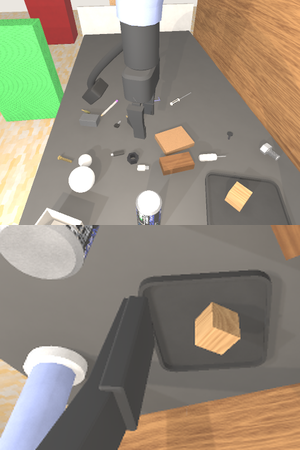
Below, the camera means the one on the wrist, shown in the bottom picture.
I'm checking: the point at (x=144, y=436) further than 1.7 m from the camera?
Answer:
no
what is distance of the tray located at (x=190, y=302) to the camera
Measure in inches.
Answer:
approximately 16.5 in
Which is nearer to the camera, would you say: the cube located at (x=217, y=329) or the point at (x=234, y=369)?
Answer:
the cube located at (x=217, y=329)
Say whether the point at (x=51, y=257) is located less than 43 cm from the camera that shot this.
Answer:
yes
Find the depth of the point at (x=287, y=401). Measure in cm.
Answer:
approximately 59.2 cm
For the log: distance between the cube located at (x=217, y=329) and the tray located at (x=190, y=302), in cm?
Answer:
approximately 5.5 cm
